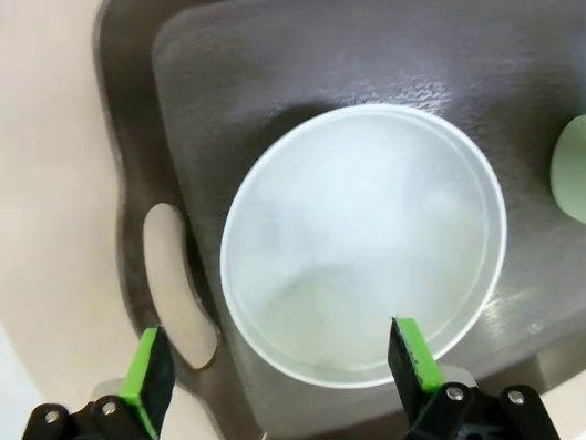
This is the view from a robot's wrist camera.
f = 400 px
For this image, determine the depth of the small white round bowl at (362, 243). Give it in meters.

0.19 meters

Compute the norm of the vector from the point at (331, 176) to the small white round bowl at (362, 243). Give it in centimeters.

4 centimeters

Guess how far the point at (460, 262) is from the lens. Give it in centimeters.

18 centimeters

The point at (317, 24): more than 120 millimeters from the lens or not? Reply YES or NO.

YES

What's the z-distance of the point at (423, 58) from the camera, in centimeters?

18 centimeters

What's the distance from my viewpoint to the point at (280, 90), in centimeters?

18 centimeters

